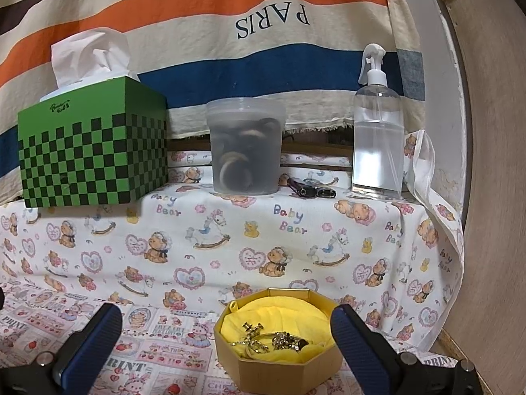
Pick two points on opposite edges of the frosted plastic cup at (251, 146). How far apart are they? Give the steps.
Actual size ≈ 7.8 cm
Endpoints: (211, 146), (281, 146)
Size in pixels = 281 − 211 = 70 px
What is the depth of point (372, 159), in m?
0.266
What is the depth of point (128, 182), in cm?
23.0
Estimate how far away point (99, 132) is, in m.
0.212
